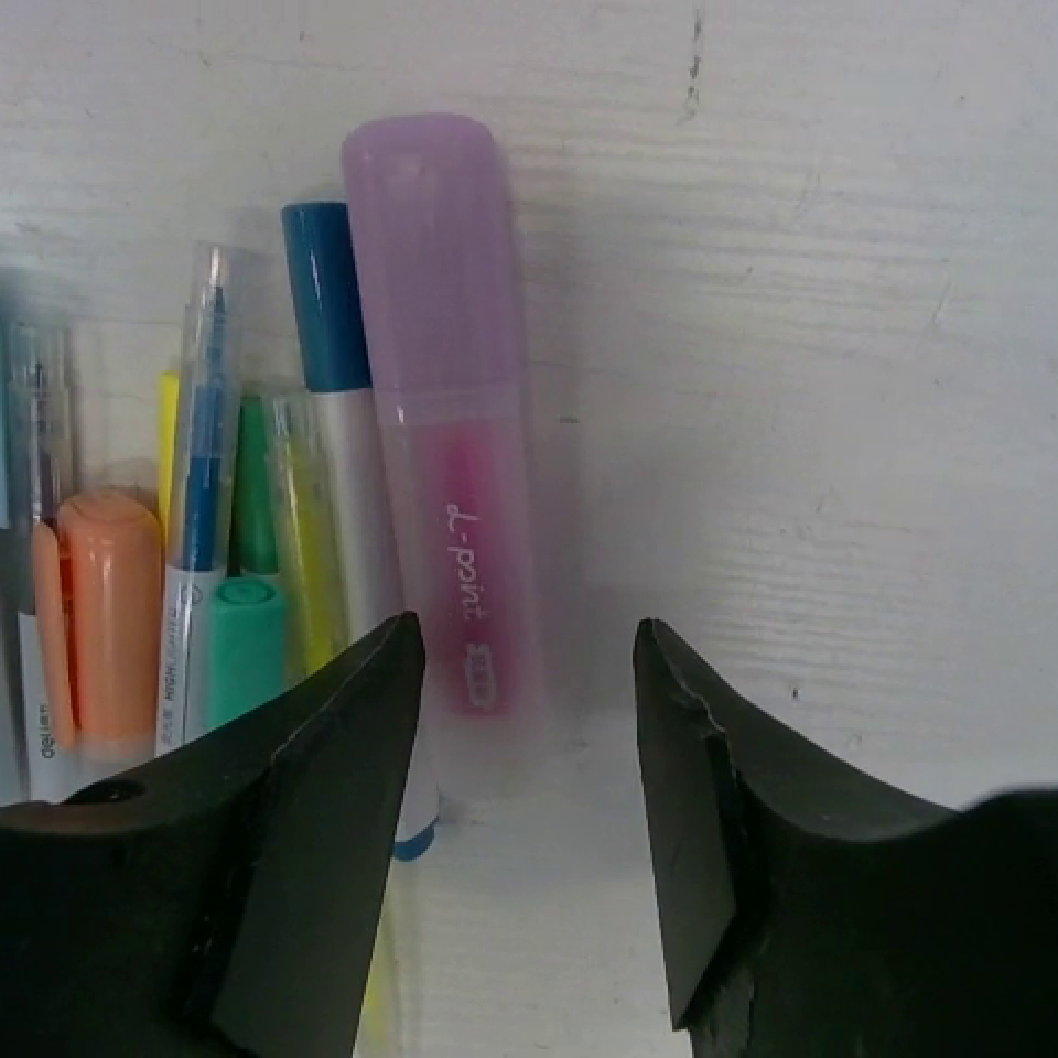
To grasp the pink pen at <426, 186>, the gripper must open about 23 millimeters.
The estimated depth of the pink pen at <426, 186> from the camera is 132 millimeters.
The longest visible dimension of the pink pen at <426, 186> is 119 millimeters.
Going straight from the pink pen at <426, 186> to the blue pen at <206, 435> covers 54 millimeters.
